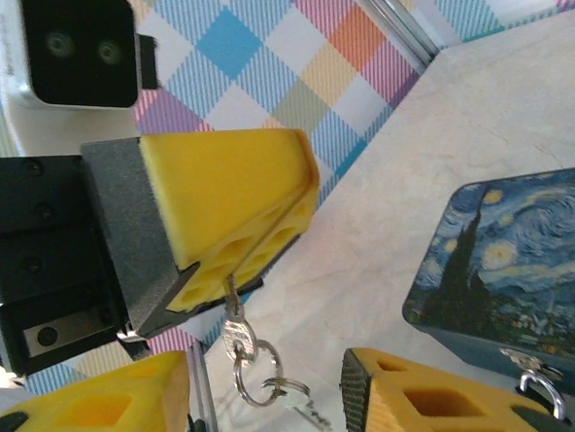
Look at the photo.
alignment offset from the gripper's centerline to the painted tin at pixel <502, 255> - right: 15.8 centimeters, down: 5.5 centimeters
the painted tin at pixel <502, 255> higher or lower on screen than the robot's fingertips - higher
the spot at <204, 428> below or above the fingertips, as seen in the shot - below
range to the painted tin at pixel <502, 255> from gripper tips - 22.4 centimeters
